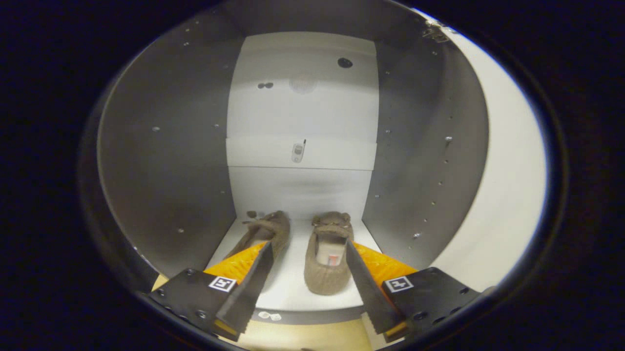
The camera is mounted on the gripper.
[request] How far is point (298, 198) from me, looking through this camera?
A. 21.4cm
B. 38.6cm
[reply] B
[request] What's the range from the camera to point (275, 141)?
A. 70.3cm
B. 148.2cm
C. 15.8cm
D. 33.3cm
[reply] D
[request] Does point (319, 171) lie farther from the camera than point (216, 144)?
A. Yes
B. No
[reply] A
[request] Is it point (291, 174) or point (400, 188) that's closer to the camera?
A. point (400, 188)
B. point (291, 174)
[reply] A
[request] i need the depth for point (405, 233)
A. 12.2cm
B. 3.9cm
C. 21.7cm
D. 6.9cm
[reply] C
